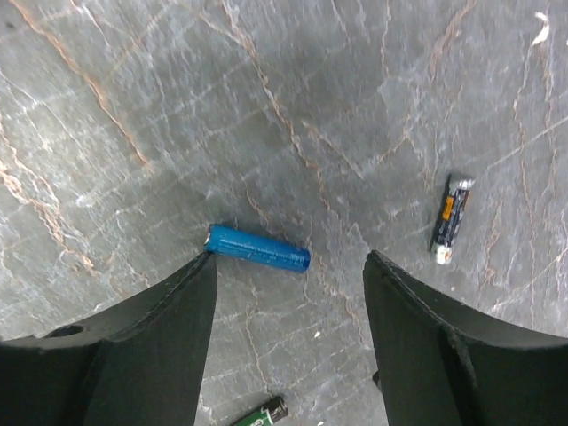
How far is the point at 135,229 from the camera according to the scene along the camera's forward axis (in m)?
0.140

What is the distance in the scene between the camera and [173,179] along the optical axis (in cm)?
13.5

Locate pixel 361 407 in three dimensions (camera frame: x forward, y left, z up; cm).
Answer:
(22.6, -4.6, -11.6)

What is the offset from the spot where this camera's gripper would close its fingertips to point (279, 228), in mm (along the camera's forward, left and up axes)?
(6, 4, 11)

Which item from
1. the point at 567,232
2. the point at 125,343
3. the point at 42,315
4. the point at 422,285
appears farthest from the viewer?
the point at 567,232

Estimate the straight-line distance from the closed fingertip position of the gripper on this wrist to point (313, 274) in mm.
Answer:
26

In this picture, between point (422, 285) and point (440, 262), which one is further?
point (440, 262)

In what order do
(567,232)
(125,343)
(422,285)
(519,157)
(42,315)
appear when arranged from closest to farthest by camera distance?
(125,343) → (422,285) → (42,315) → (519,157) → (567,232)

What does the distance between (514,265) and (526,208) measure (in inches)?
1.41

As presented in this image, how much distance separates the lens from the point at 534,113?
0.162 metres

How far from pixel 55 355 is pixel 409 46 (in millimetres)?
137

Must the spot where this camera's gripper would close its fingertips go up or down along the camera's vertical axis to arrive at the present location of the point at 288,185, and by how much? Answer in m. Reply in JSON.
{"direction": "up", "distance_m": 0.028}

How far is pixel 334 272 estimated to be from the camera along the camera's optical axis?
6.81 inches

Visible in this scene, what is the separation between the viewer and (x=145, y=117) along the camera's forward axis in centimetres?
12.4

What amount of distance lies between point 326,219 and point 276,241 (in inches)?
0.91

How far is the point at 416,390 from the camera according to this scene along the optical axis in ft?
0.275

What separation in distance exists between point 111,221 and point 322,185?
79mm

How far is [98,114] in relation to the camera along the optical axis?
4.73 inches

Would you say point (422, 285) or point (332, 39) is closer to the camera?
point (422, 285)

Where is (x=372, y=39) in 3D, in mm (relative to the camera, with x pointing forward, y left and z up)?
(131, -30, 60)

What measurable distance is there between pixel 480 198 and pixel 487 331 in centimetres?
12.1

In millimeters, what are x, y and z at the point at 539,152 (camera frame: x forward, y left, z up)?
(172, -118, 28)

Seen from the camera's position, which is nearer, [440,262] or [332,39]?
[332,39]

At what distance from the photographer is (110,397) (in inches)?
2.49

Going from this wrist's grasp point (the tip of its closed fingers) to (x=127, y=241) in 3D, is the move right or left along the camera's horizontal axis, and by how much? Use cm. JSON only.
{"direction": "left", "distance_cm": 6.0}

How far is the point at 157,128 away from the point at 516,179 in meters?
0.159

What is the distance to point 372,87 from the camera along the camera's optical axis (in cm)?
13.9
